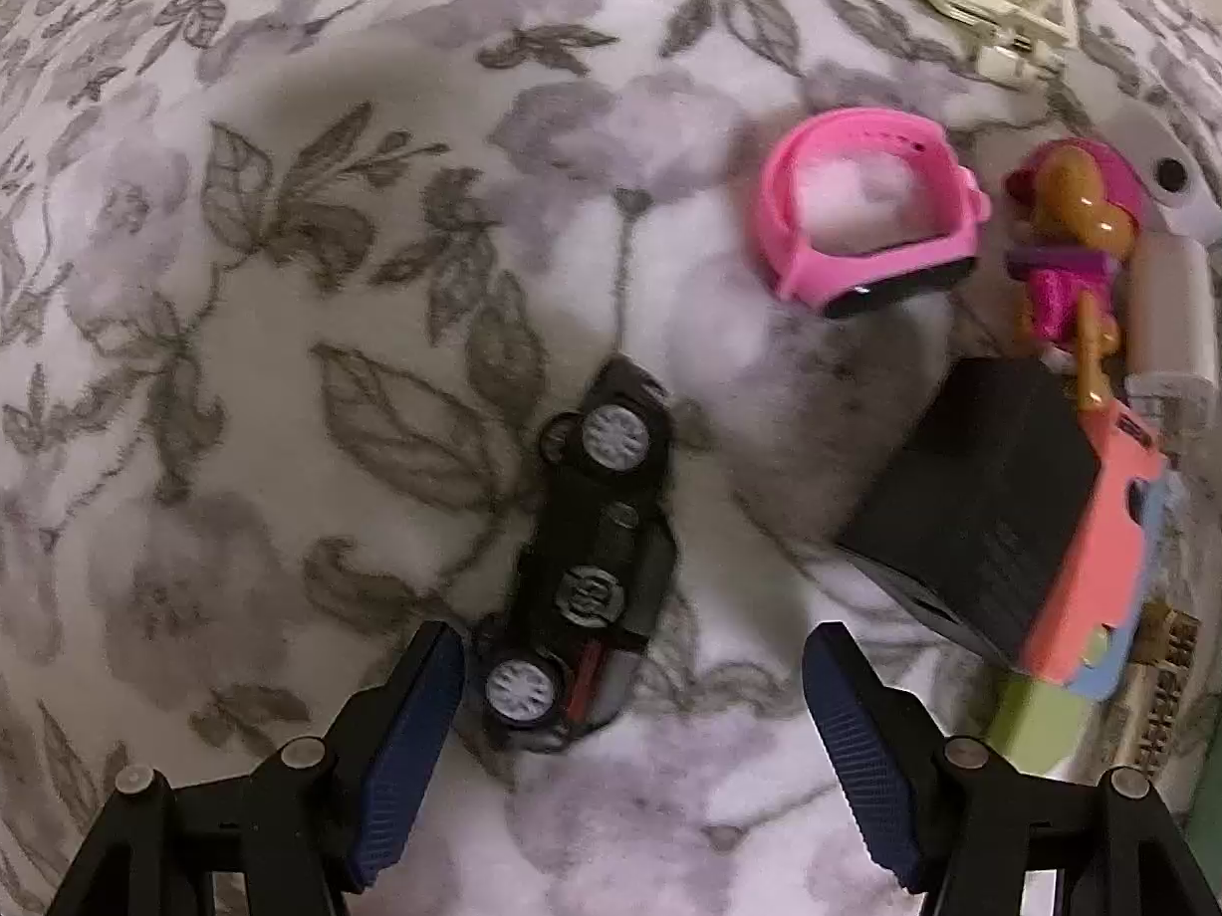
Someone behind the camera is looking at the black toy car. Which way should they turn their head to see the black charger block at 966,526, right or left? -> Right
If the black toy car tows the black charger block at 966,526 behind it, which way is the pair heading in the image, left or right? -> Left
